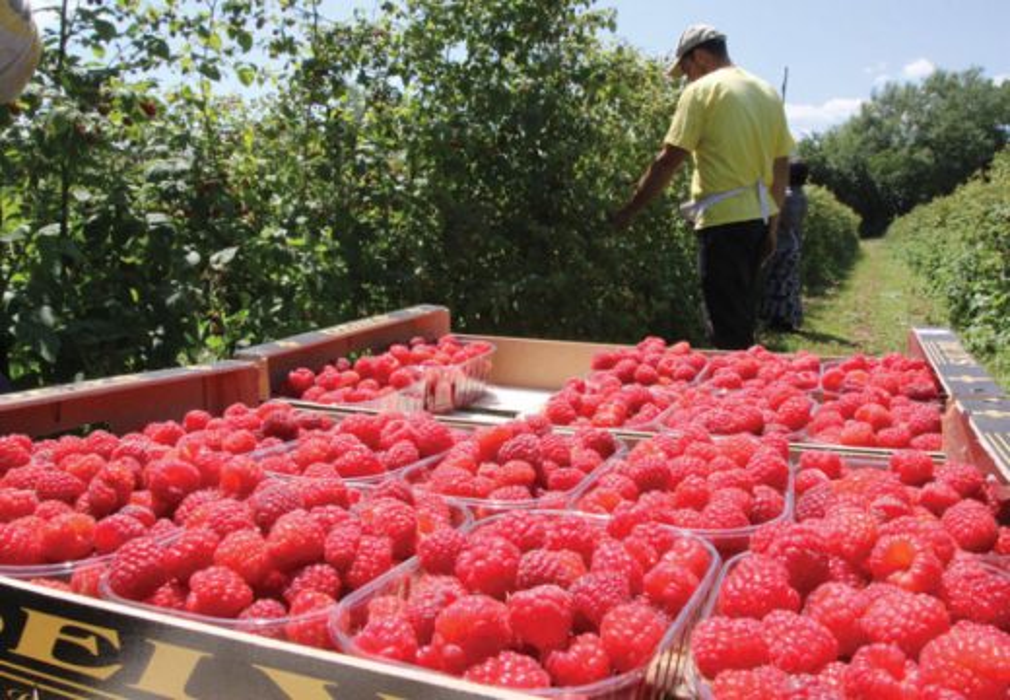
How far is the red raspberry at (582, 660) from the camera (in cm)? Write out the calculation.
Edges: (551, 678), (605, 650)
Physical size ~ 1.9 cm
Size in the image = sqrt((605 - 551)**2 + (678 - 650)**2) = 61 px
Focal length ~ 760 px
Depth = focal length * physical size / size in the image = 760 * 1.9 / 61 = 23.7 cm
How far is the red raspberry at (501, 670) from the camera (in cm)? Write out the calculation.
Edges: (465, 672), (551, 685)
Physical size ~ 2.7 cm
Size in the image = sqrt((551 - 465)**2 + (685 - 672)**2) = 87 px
Depth = focal length * physical size / size in the image = 760 * 2.7 / 87 = 23.6 cm
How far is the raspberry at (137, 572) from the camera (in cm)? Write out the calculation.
Edges: (140, 537), (140, 602)
Physical size ~ 2.5 cm
Size in the image = 602 - 537 = 65 px
Depth = focal length * physical size / size in the image = 760 * 2.5 / 65 = 29.2 cm
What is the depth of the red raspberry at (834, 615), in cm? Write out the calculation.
Edges: (817, 587), (865, 641)
Physical size ~ 2.5 cm
Size in the image = sqrt((865 - 817)**2 + (641 - 587)**2) = 72 px
Depth = focal length * physical size / size in the image = 760 * 2.5 / 72 = 26.4 cm
